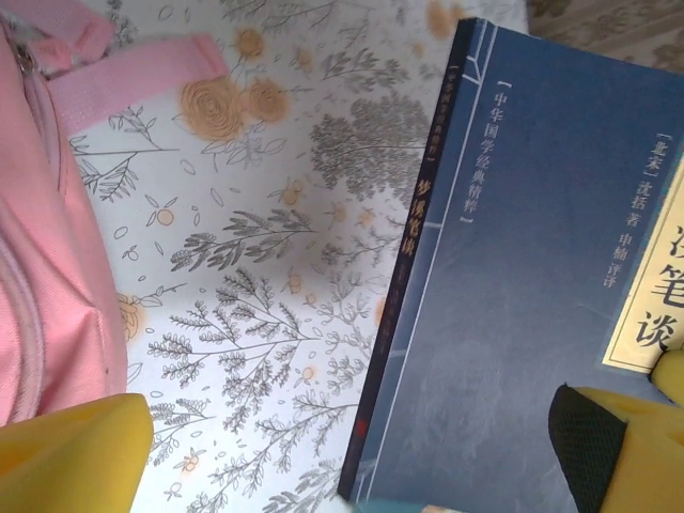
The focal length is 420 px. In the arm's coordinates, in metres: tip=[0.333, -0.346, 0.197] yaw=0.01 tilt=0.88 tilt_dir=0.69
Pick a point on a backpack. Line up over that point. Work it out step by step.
Backpack: at (42, 266)
Spot straight below the gripper: (127, 336)
Offset right in the image ≈ -0.046 m
Offset up in the image ≈ 0.035 m
Image right, in the arm's axes = (cos(yaw), sin(yaw)) = (cos(0.01), sin(0.01)) = (1.000, 0.010)
Image up, in the arm's axes = (-sin(yaw), cos(yaw)) = (-0.010, 1.000)
Move = offset right · image right + offset up · image up = -0.046 · (1.000, 0.010) + 0.035 · (-0.010, 1.000) = (-0.046, 0.035) m
New position = tip + move = (0.333, -0.346) + (-0.046, 0.035) = (0.287, -0.311) m
Distance to move = √((-0.046)² + 0.035²) = 0.058 m
Lined up before the move (within 0.02 m)? 0.058 ≥ 0.02, so no
